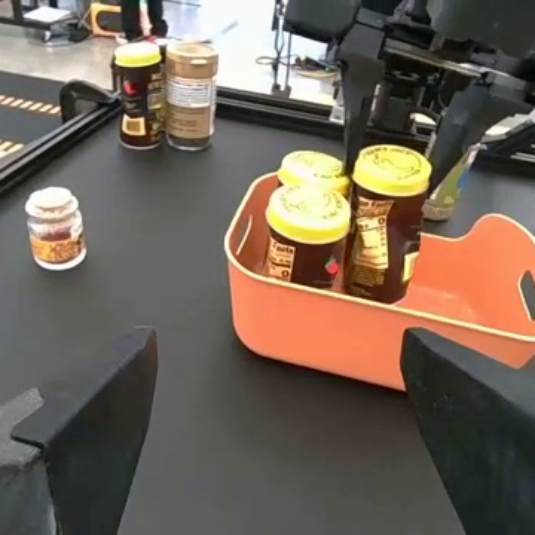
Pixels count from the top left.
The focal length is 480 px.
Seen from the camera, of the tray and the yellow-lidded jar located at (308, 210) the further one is the tray.
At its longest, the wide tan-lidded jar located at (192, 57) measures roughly 11.6 centimetres.
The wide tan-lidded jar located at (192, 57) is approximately 5.6 centimetres in width.
